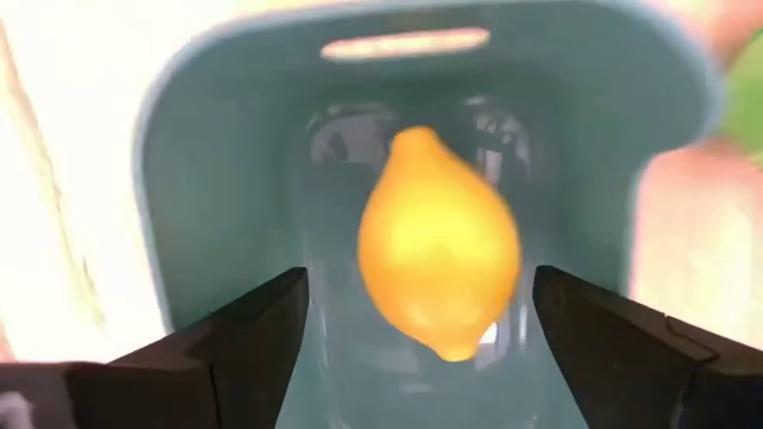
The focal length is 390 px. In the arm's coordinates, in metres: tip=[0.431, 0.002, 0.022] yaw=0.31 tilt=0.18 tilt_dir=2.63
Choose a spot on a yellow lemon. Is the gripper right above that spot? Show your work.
Yellow lemon: pixel (438, 240)
Where the gripper would land: (420, 281)
Gap right in the image ≈ 0.004 m
Gap up in the image ≈ 0.016 m
Image right, in the arm's axes = (cos(yaw), sin(yaw)) = (cos(0.31), sin(0.31)) = (0.952, 0.305)
Image up, in the arm's axes = (-sin(yaw), cos(yaw)) = (-0.305, 0.952)
Move = gap right × image right + gap up × image up = 0.004 × (0.952, 0.305) + 0.016 × (-0.305, 0.952) = (-0.001, 0.016) m
Target = tip + move = (0.431, 0.002) + (-0.001, 0.016) = (0.430, 0.018) m
Length of the move = √((-0.001)² + 0.016²) = 0.016 m
Lined up (within 0.02 m)? 0.016 < 0.02, so yes
